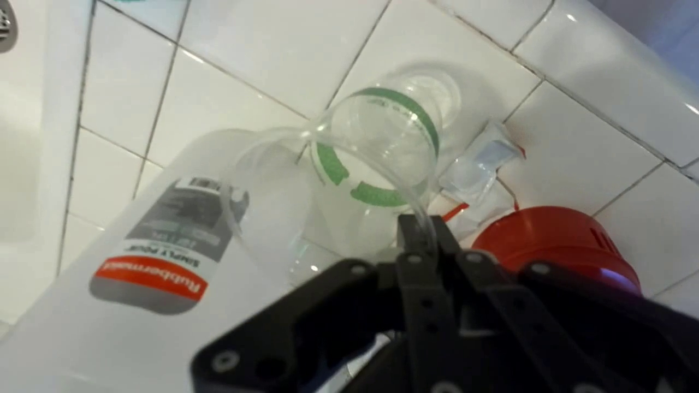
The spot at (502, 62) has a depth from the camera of 26 cm.
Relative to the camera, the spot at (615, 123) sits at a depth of 27 cm.
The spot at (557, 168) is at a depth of 30 cm.
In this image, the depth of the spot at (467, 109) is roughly 28 cm.
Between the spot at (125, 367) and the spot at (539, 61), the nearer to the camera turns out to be the spot at (125, 367).
